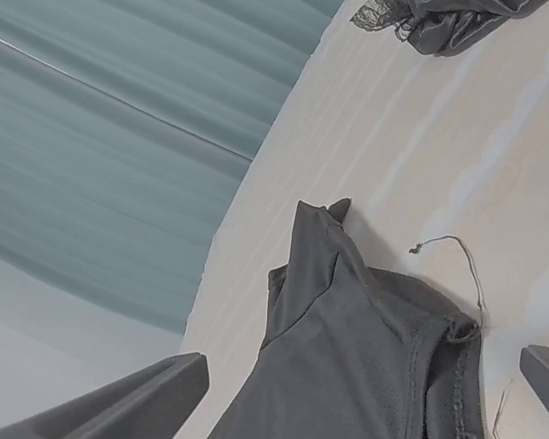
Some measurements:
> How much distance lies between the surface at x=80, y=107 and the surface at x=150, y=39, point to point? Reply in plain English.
That's roughly 0.52 metres.
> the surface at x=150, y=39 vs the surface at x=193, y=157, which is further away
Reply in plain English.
The surface at x=193, y=157 is further.
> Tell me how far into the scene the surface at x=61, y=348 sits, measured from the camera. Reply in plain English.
Estimated at 2.16 metres.
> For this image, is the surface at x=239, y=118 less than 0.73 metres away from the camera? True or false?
False.
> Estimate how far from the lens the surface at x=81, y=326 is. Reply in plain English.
Somewhere near 2.31 metres.
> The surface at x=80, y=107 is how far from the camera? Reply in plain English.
Approximately 1.61 metres.
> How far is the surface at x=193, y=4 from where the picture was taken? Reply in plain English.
Maybe 1.32 metres.
